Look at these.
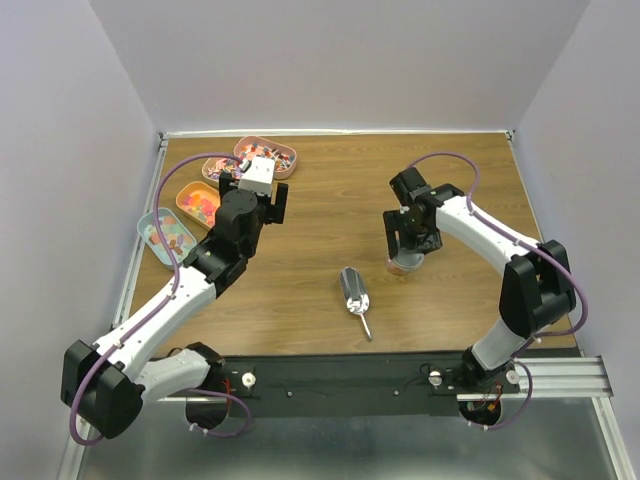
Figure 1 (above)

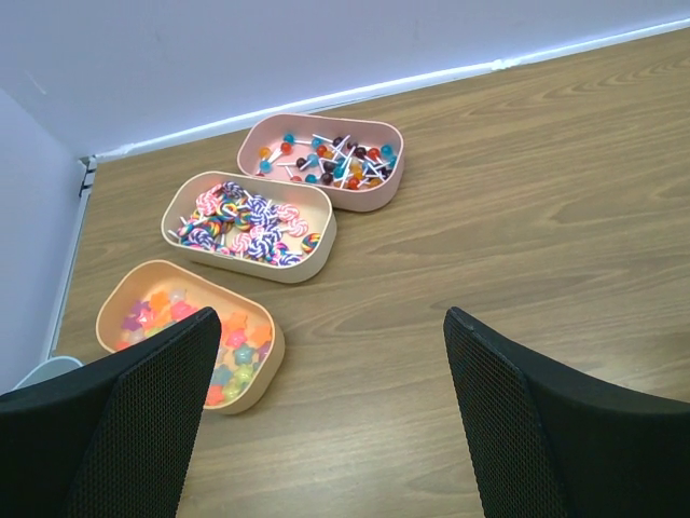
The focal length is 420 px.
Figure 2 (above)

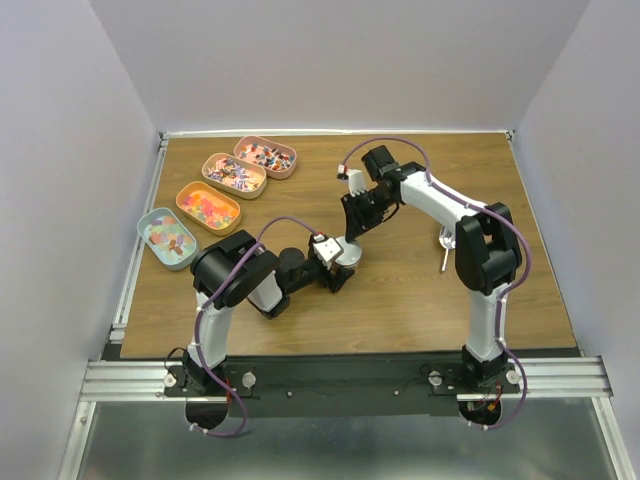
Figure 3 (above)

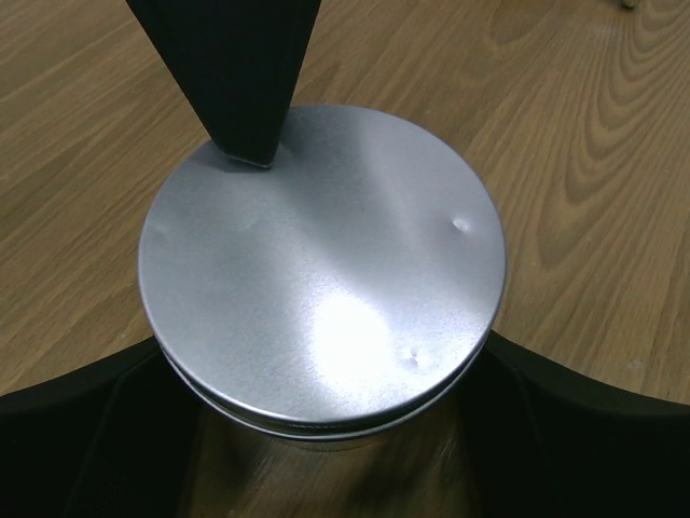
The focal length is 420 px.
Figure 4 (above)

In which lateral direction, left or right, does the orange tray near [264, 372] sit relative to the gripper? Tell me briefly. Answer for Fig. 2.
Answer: Left, that's it.
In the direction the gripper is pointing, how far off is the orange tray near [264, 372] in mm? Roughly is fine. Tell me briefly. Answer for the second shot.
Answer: 85 mm from the fingertips.
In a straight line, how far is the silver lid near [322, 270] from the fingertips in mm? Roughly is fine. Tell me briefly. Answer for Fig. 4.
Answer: Estimated at 62 mm.
